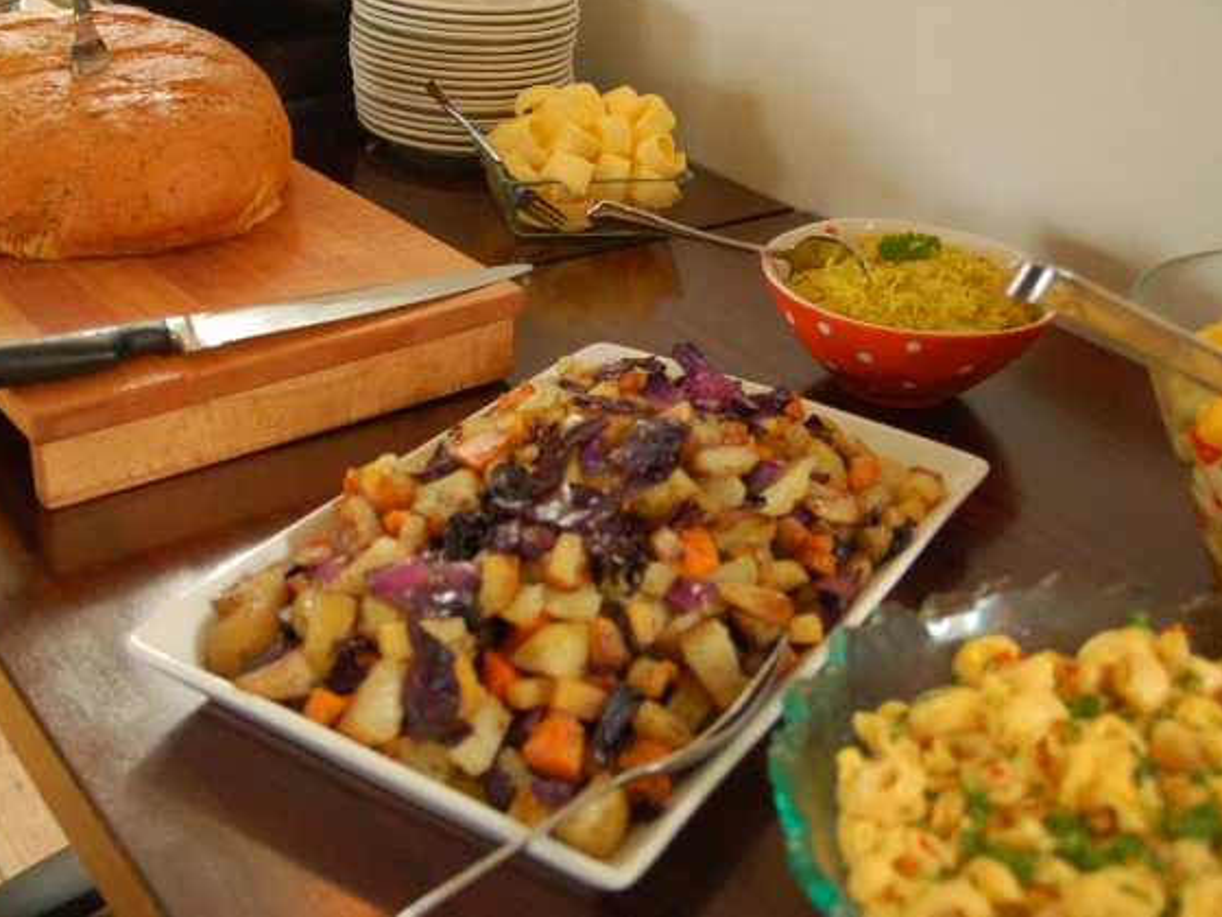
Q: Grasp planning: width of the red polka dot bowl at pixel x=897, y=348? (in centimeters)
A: 13.7 cm
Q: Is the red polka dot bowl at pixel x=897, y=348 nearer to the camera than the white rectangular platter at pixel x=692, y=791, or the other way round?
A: the white rectangular platter
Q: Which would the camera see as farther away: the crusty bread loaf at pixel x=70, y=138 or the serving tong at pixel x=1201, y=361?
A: the crusty bread loaf
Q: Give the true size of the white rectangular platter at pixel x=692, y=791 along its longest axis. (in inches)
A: 13.9 in
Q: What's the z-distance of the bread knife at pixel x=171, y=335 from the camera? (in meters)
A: 1.048 m
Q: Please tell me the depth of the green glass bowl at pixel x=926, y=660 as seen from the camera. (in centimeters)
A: 82.1 cm
